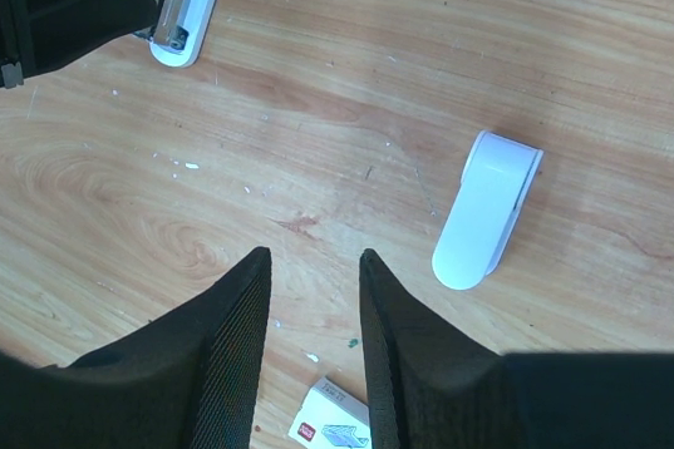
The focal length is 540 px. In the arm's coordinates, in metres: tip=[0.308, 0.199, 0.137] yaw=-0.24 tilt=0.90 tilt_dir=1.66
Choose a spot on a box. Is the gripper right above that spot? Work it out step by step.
Box: at (330, 427)
Spot straight below the gripper: (418, 222)
Offset right in the picture ≈ -0.041 m
Offset up in the picture ≈ -0.103 m
Picture right, in the arm's axes = (cos(yaw), sin(yaw)) = (cos(-0.24), sin(-0.24)) = (0.971, -0.238)
Picture up, in the arm's axes = (-sin(yaw), cos(yaw)) = (0.238, 0.971)
Move = offset right × picture right + offset up × picture up = -0.041 × (0.971, -0.238) + (-0.103) × (0.238, 0.971) = (-0.064, -0.090) m
Target = tip + move = (0.308, 0.199) + (-0.064, -0.090) = (0.244, 0.109) m
Distance to move = √((-0.064)² + (-0.090)²) = 0.110 m
Lined up (within 0.02 m)? 0.110 ≥ 0.02, so no
